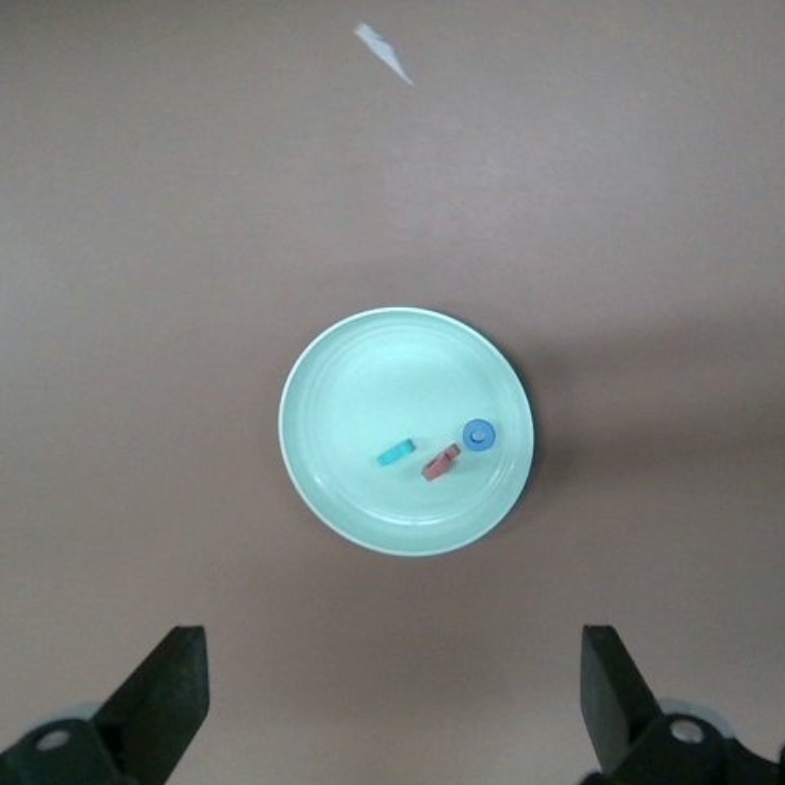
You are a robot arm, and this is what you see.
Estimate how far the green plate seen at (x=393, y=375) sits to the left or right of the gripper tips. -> left by 2.4 centimeters
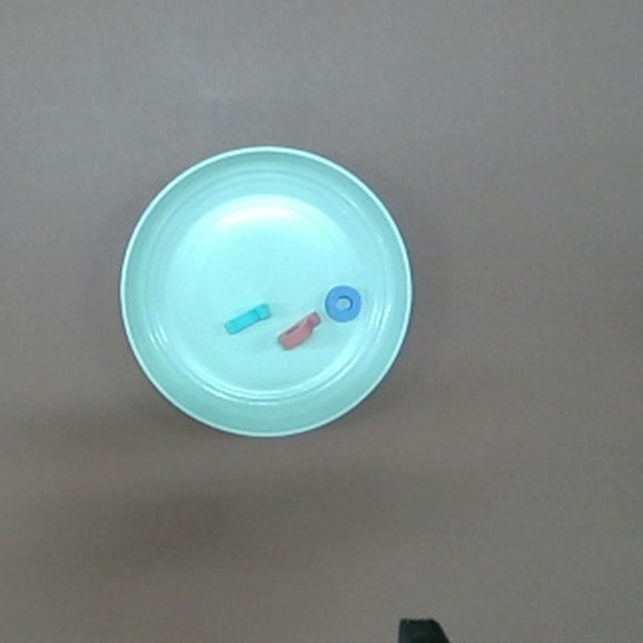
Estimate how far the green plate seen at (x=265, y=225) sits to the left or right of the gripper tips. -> right by 4.1 centimeters
